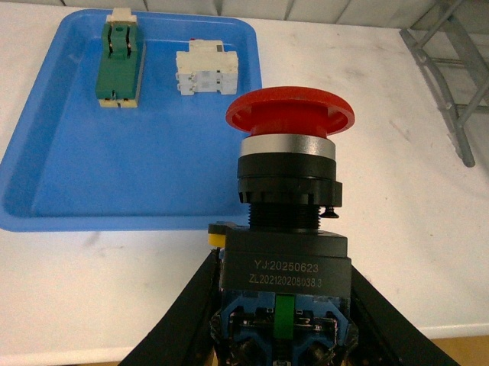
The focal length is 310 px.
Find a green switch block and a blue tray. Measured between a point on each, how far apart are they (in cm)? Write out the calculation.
Green switch block: pixel (118, 87), depth: about 35.4 cm
Blue tray: pixel (85, 167), depth: about 32.9 cm
Gap across the image: about 9.8 cm
Depth gap = 35.4 - 32.9 = 2.5 cm
Distance = sqrt(gap across the image^2 + depth gap^2) = sqrt(9.8^2 + 2.5^2) = 10.1 cm
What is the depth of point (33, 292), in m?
0.26
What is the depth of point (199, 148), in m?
0.35
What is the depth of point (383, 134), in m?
0.41
